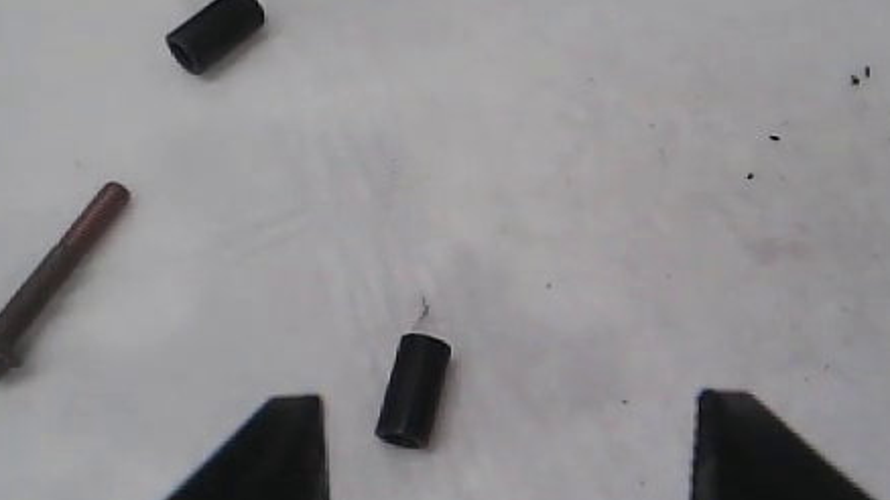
**Question:** Looking at the black sleeve located at [417, 389], how wide is it in cm?
**Answer:** 1.8 centimeters

**Question:** How long is the black sleeve located at [417, 389] in actual size?
Options: 2.1 centimeters | 3.6 centimeters | 6.1 centimeters | 1.2 centimeters
**Answer:** 3.6 centimeters

